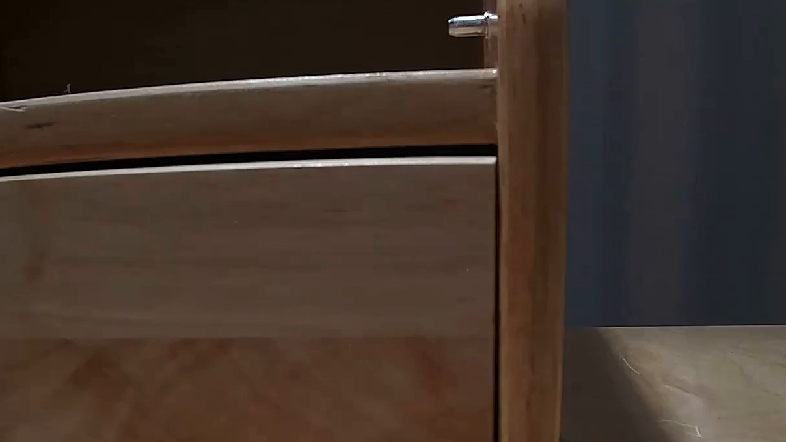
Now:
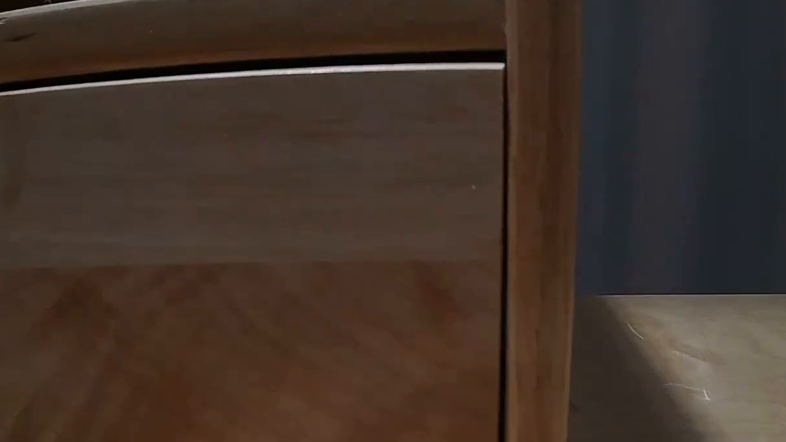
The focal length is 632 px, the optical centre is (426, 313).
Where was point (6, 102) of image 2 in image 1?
[29, 186]
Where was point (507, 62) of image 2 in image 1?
[499, 156]
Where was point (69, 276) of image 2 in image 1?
[89, 348]
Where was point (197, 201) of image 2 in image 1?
[210, 281]
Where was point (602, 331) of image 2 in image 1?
[596, 364]
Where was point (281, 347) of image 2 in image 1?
[288, 414]
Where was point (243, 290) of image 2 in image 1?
[252, 362]
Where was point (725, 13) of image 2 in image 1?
[718, 43]
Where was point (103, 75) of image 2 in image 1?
[121, 162]
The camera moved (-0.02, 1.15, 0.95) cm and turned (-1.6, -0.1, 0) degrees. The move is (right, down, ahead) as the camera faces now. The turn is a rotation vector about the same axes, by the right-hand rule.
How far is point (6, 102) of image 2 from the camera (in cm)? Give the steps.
Match in image 1: (29, 186)
Lens distortion: too large to triangulate
Depth by eye ≈ 11.8 cm
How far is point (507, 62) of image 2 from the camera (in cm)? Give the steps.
Match in image 1: (499, 156)
Lens distortion: small
Corrected for the turn = (499, 156) rotated by (1.6, 0.1, 0) degrees = (501, 137)
Disparity in y = 137 - 62 = 75 px
Pixels from centre = 137 - 313 = -176 px
Depth = (focal length × move down - pixels from centre × move ahead) / disparity = (632 × 1.15 - (-176) × 0.95) / 75 = (726.8 - (-167.2)) / 75 = 894 / 75 = 11.9 cm
